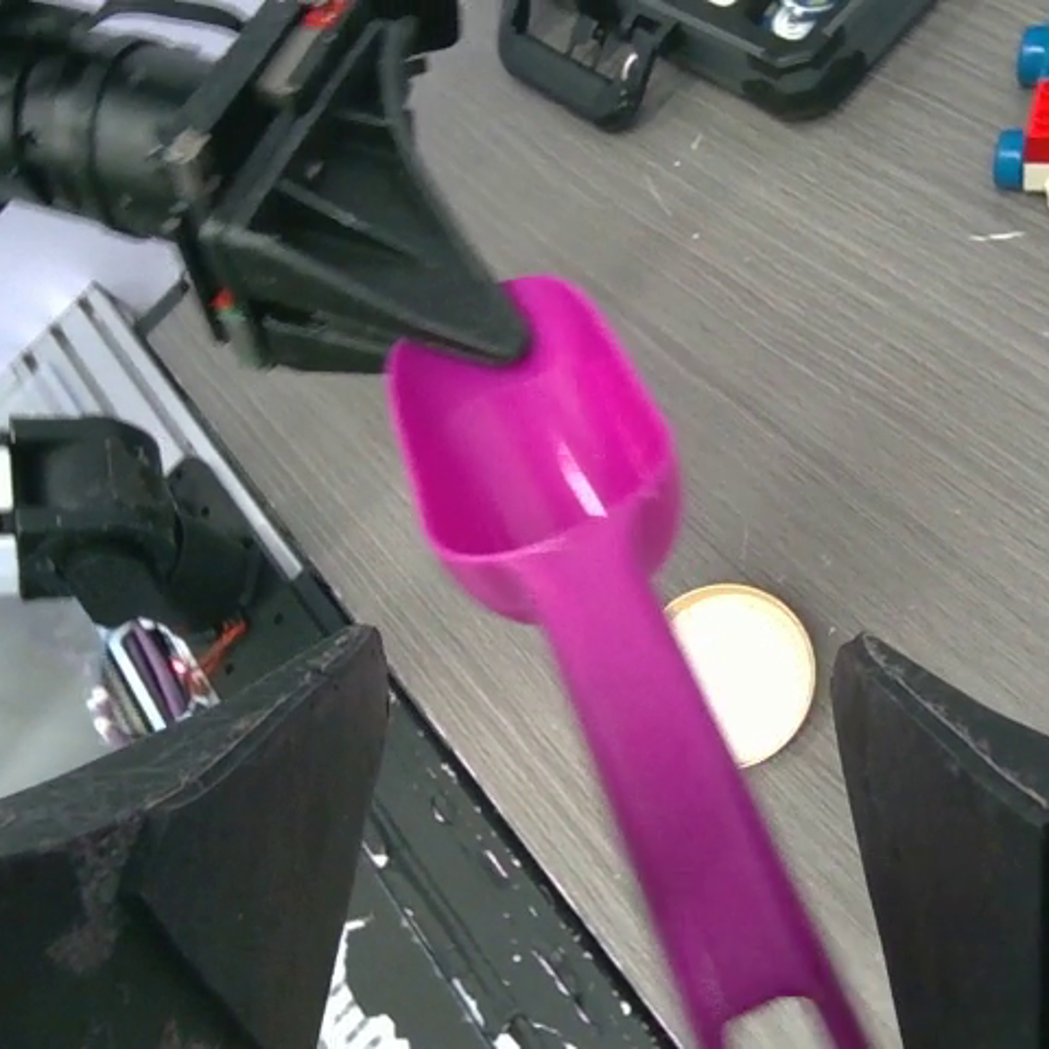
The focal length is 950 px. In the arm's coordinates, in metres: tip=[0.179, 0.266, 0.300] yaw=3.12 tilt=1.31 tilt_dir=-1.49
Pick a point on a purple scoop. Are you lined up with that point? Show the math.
Purple scoop: pixel (538, 449)
Spot straight below the gripper: (629, 667)
Gap right in the image ≈ -0.044 m
Gap up in the image ≈ 0.076 m
Image right, in the arm's axes = (cos(yaw), sin(yaw)) = (cos(3.12), sin(3.12)) = (-1.000, 0.022)
Image up, in the arm's axes = (-sin(yaw), cos(yaw)) = (-0.022, -1.000)
Move = gap right * image right + gap up * image up = -0.044 * (-1.000, 0.022) + 0.076 * (-0.022, -1.000) = (0.042, -0.077) m
Target = tip + move = (0.179, 0.266) + (0.042, -0.077) = (0.221, 0.189) m
Length of the move = sqrt(0.042^2 + (-0.077)^2) = 0.088 m
Lined up (within 0.02 m)? 0.088 >= 0.02, so no
